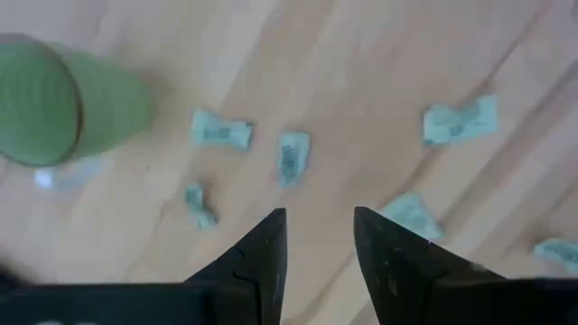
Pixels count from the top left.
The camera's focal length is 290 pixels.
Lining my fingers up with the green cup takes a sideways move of 0.15 meters to the left.
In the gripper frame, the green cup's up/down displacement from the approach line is 0.03 meters up.
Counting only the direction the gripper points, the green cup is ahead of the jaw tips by 0.09 meters.
